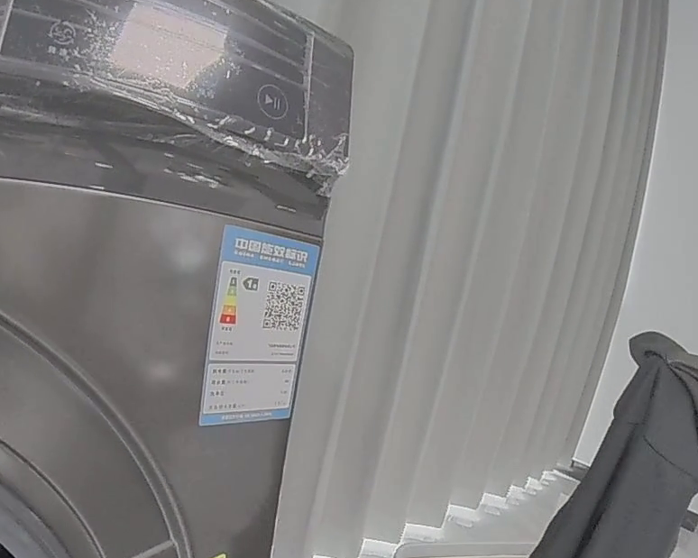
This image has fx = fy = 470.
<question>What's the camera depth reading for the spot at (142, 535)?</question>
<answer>22.6 centimetres</answer>
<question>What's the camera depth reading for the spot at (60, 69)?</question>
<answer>17.4 centimetres</answer>
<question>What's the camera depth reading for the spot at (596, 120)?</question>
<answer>157.7 centimetres</answer>
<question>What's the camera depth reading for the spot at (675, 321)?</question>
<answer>197.7 centimetres</answer>
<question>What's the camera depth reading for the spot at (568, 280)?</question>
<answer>158.5 centimetres</answer>
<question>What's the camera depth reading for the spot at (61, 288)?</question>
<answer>19.0 centimetres</answer>
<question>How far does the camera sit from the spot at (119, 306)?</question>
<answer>20.9 centimetres</answer>
